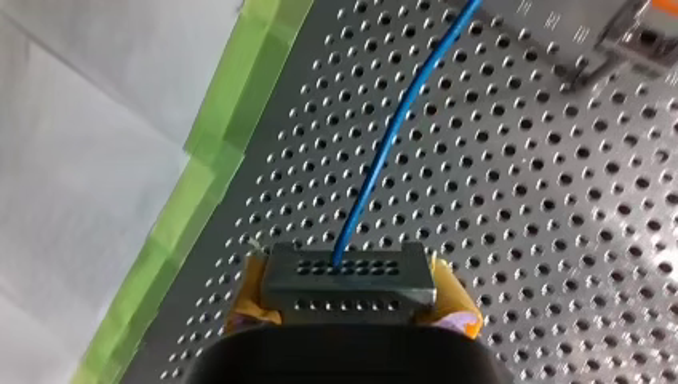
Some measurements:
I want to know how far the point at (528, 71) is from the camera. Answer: 31.8 cm
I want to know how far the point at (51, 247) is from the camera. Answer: 46.4 cm
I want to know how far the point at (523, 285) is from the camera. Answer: 33.3 cm
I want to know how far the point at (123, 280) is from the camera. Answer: 43.3 cm
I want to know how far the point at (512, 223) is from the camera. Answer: 33.1 cm
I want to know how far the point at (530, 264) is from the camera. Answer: 33.0 cm
